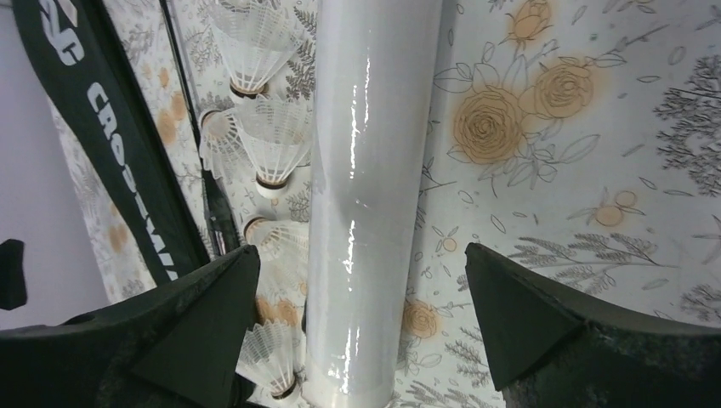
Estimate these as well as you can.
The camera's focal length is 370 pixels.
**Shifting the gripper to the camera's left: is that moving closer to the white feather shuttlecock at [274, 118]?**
yes

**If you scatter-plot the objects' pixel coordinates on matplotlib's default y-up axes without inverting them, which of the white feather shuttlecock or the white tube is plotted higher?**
the white feather shuttlecock

